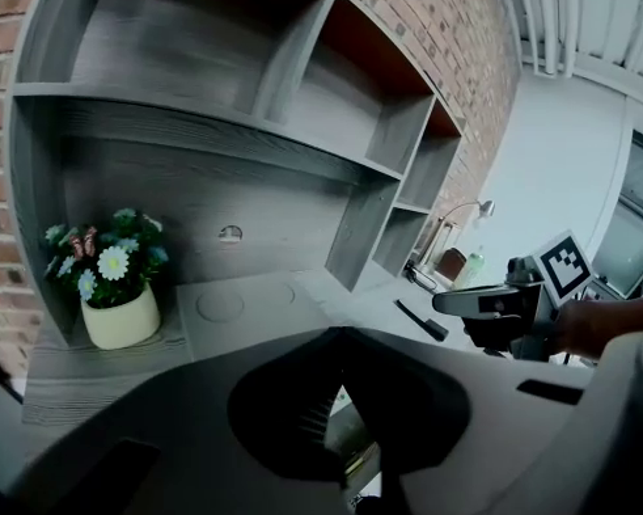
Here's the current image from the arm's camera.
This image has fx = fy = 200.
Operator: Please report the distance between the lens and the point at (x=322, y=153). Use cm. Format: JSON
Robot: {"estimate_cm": 38.4}
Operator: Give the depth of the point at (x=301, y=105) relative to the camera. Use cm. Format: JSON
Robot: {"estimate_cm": 31.8}
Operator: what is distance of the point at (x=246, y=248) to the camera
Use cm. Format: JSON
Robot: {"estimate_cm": 44.4}
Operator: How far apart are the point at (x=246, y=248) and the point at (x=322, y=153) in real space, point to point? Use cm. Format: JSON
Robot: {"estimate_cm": 27.0}
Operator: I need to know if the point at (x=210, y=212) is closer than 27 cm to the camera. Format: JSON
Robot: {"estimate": false}
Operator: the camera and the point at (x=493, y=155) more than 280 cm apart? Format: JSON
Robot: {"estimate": false}
